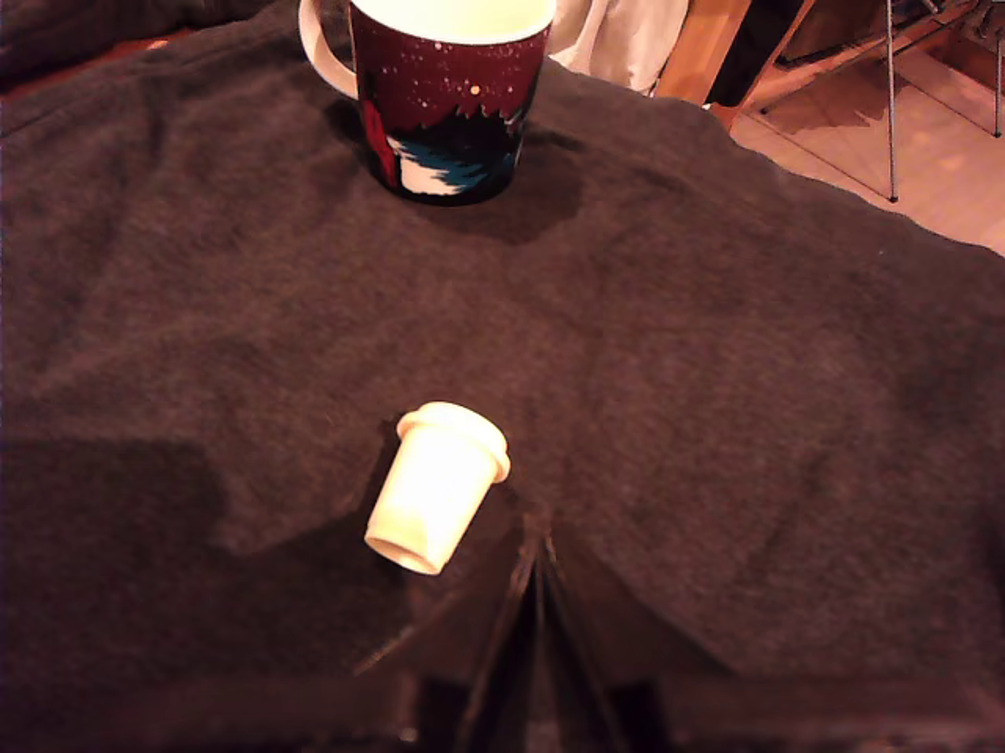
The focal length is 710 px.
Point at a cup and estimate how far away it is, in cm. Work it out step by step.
Location: (451, 454)
Endpoints: (382, 555), (476, 414)
Size in the image = √((476 − 382)² + (555 − 414)²) = 169 px
Actual size ≈ 4.9 cm
Depth = focal length × actual size / size in the image = 710 × 4.9 / 169 = 20.6 cm
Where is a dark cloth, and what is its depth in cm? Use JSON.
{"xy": [738, 369], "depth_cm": 27.8}
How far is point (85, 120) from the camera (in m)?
0.31
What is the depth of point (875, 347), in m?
0.30
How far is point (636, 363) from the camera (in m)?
0.27
